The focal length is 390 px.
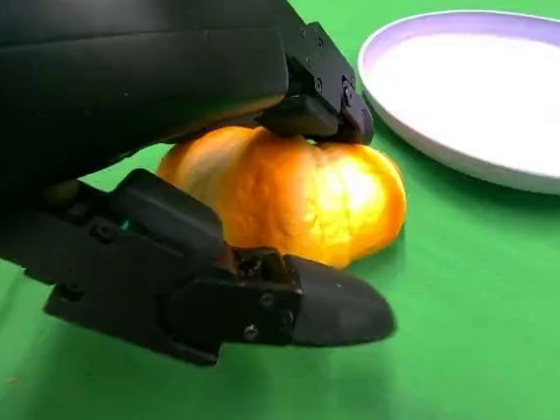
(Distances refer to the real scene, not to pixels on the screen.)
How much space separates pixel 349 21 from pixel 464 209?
8.59 inches

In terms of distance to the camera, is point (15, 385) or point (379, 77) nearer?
point (15, 385)

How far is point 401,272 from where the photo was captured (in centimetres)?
15.3

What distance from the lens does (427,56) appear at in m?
0.27

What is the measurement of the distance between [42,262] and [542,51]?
32.2 cm

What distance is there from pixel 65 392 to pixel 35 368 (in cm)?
1.6

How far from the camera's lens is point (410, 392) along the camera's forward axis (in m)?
0.12

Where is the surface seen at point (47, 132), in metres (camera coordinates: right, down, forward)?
(-0.034, -0.011, 0.058)

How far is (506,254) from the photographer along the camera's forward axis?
0.16 metres

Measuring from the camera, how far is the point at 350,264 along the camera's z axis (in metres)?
0.16

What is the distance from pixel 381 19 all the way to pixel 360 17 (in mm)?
19

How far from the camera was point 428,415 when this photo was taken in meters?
0.12

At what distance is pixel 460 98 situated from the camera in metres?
0.23

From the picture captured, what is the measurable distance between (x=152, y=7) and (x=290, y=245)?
81 millimetres

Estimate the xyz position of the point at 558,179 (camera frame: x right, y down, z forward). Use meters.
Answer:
(0.117, -0.013, 0.157)

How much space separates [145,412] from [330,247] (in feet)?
0.25

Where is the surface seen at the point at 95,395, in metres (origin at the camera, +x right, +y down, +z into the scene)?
(-0.059, 0.059, 0.125)

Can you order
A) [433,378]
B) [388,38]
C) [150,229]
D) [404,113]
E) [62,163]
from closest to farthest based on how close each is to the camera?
1. [62,163]
2. [150,229]
3. [433,378]
4. [404,113]
5. [388,38]

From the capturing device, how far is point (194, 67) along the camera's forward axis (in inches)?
2.74

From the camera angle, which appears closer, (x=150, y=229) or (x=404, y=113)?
(x=150, y=229)

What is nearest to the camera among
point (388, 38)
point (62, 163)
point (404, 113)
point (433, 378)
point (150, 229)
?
point (62, 163)

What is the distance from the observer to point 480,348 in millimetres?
130

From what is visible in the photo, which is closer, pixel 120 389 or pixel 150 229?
pixel 150 229
